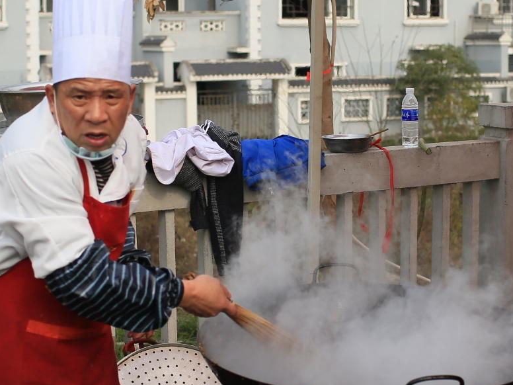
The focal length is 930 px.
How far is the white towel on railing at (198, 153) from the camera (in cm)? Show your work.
Edges: (153, 171), (234, 159)
Real size ≈ 34.0 cm
Apparent size = √((234 − 153)² + (171 − 159)²) = 82 px
Distance from the camera = focal length × real size ÷ apparent size = 930 × 34.0 ÷ 82 = 385.6 cm
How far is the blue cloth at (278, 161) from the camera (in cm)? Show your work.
Edges: (241, 156), (308, 156)
Real size ≈ 29.1 cm
Apparent size = 308 − 241 = 67 px
Distance from the camera = focal length × real size ÷ apparent size = 930 × 29.1 ÷ 67 = 403.9 cm
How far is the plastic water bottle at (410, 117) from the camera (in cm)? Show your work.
Edges: (410, 87), (410, 146)
Real size ≈ 27.4 cm
Apparent size = 146 − 87 = 59 px
Distance from the camera = focal length × real size ÷ apparent size = 930 × 27.4 ÷ 59 = 431.9 cm
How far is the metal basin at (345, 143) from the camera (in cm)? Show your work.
Edges: (322, 140), (373, 140)
Real size ≈ 22.8 cm
Apparent size = 373 − 322 = 51 px
Distance from the camera = focal length × real size ÷ apparent size = 930 × 22.8 ÷ 51 = 415.8 cm
